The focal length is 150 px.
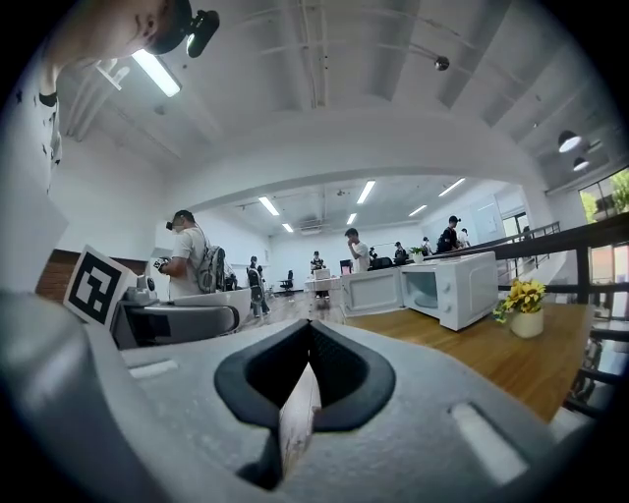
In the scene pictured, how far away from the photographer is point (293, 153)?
1755 mm

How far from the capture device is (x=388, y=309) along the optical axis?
0.801 metres

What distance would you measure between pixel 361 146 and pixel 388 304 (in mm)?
1942

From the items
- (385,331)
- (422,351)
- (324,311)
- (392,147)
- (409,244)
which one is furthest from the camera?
(409,244)

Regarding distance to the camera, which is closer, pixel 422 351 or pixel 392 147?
pixel 422 351

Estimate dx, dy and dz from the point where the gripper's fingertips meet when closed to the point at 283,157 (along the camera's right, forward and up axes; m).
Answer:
(-0.359, 1.651, 1.252)

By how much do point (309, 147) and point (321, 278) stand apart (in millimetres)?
3040

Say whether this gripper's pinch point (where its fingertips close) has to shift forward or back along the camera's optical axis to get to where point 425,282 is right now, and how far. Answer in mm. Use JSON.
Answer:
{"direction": "forward", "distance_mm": 698}

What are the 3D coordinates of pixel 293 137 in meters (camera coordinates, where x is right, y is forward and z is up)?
(-0.251, 1.784, 1.566)

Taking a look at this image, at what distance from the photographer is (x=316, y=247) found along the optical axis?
213.04 inches

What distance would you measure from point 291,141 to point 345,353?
231.0 cm

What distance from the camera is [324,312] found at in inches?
128.20

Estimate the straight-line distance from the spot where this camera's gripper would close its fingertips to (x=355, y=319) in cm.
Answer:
79.2

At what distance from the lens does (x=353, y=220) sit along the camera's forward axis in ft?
17.825

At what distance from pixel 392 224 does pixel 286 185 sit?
4.937 m

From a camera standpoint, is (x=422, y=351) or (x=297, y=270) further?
(x=297, y=270)

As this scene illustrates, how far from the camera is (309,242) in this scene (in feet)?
17.886

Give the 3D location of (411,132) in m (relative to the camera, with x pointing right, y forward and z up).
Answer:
(1.539, 1.665, 1.793)

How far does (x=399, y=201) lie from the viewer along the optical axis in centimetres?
480.1

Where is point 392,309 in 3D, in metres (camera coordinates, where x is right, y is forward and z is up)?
(0.495, 0.797, -0.375)

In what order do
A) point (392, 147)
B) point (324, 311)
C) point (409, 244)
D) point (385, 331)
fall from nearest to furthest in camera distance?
point (385, 331), point (392, 147), point (324, 311), point (409, 244)

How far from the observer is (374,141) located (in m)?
1.699

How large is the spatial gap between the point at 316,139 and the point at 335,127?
1.199 ft

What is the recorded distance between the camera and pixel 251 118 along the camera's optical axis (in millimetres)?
1737

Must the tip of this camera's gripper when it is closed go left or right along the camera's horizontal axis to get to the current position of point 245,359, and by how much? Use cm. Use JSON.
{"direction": "left", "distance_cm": 2.3}

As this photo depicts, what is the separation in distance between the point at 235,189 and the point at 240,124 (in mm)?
1155
